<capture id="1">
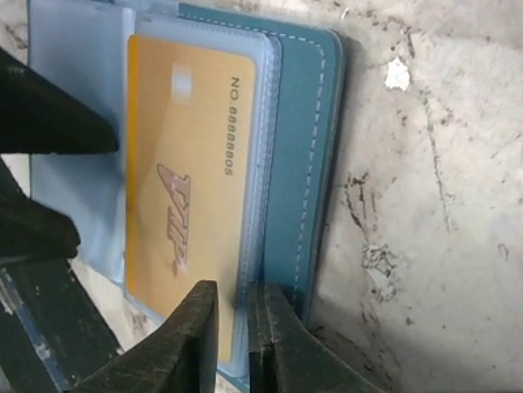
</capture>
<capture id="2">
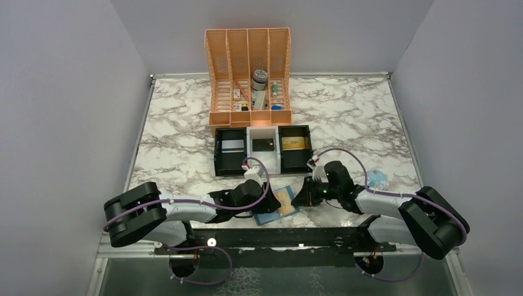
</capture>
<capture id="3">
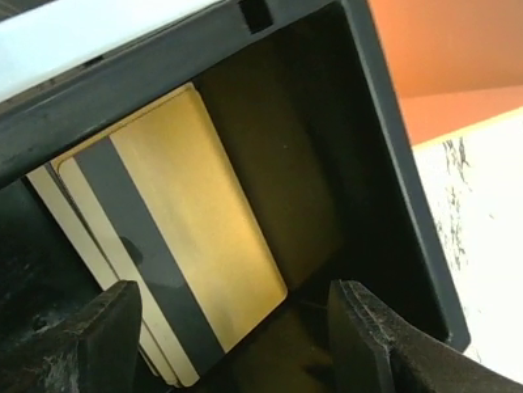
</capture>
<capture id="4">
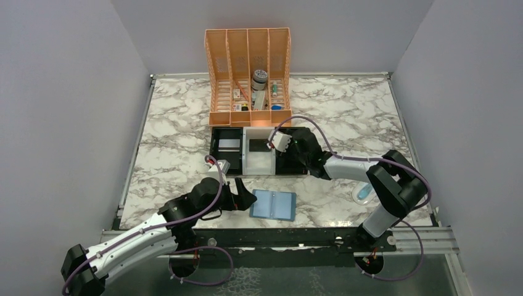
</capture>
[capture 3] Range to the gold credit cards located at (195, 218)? 18.8 cm or so.
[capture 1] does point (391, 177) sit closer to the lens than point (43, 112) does yes
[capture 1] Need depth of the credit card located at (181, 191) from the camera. I'd estimate 16.4 cm.
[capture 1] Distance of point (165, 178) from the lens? Roughly 16.8 cm.
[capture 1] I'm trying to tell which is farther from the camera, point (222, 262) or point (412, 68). The farther one is point (222, 262).
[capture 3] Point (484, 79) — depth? 20.4 cm, roughly.
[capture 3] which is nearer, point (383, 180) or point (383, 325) Point (383, 325) sits closer.
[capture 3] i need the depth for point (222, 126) The camera is 18.7 cm from point (222, 126).
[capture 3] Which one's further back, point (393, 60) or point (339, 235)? Point (393, 60) is further away.
